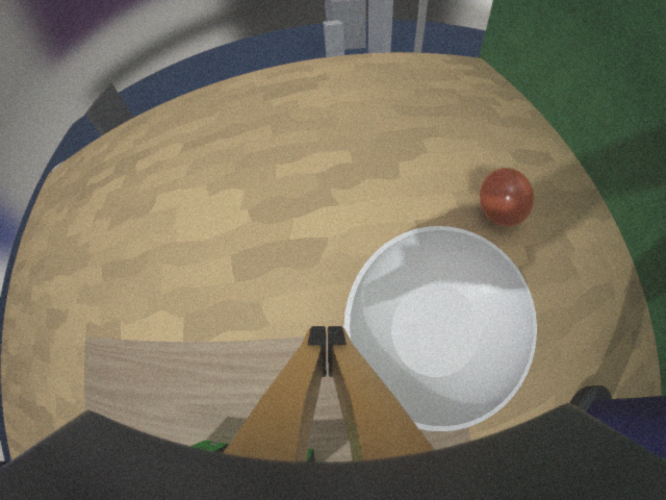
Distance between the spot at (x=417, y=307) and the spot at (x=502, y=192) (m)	0.145 m
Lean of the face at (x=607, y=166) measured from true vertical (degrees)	0 deg
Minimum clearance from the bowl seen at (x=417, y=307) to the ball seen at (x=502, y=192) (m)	0.046 m
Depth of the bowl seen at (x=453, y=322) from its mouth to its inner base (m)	0.038 m
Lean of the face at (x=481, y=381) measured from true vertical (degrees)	52 deg
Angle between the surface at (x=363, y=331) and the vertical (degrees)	46 deg
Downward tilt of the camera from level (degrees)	65 deg
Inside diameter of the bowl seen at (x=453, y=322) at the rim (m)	0.163 m
